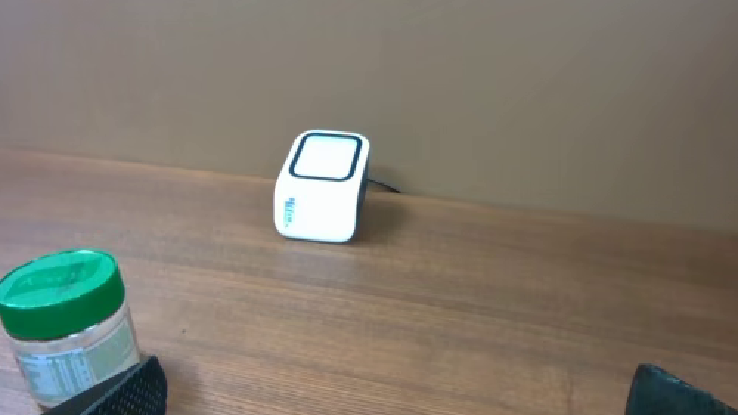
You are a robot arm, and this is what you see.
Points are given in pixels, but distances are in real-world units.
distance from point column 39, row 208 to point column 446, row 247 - 0.479 m
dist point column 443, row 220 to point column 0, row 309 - 0.424 m
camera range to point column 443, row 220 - 0.578 m
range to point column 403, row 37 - 0.568 m
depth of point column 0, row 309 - 0.278 m
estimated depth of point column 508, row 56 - 0.549 m
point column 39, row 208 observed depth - 0.584 m
